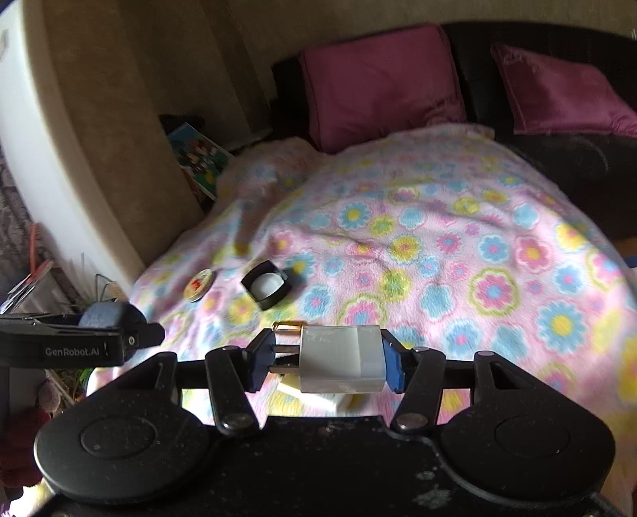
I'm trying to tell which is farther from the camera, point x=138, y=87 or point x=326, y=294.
Point x=138, y=87.
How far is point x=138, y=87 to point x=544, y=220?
1026 mm.
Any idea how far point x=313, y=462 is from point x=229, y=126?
1446 mm.
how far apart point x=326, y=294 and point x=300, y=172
580 mm.
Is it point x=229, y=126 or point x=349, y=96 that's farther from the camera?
Point x=229, y=126.
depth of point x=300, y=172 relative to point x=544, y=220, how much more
552 mm.
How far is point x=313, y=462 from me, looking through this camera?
46 mm.
